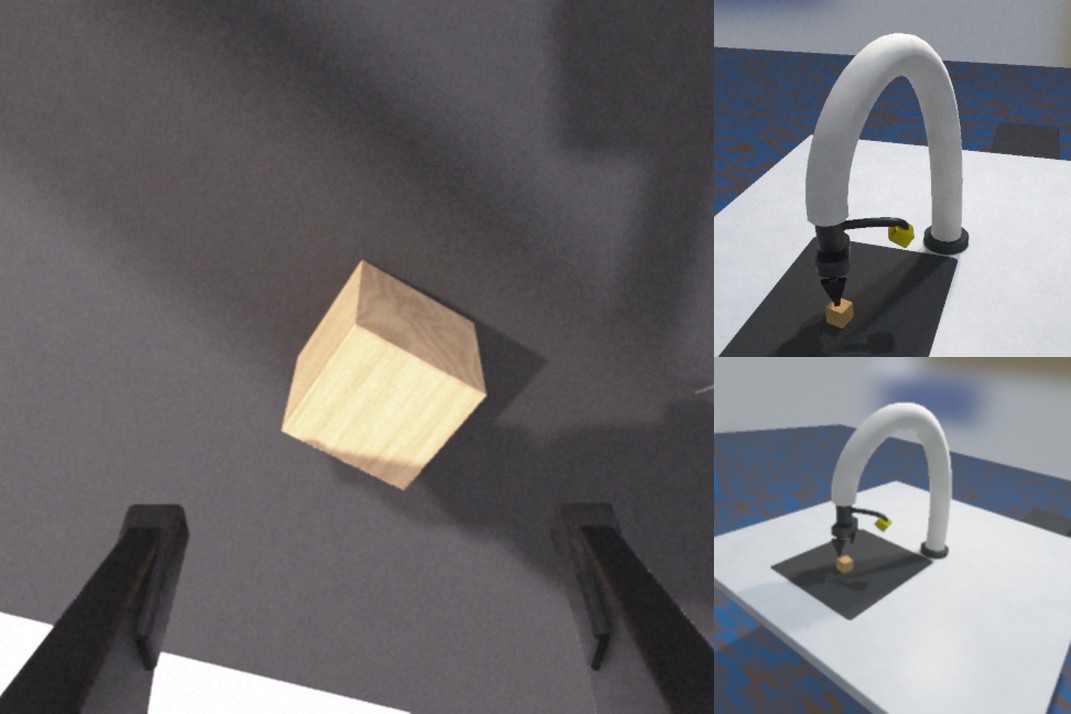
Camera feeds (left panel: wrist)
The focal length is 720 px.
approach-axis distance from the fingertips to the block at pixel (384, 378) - 31 mm
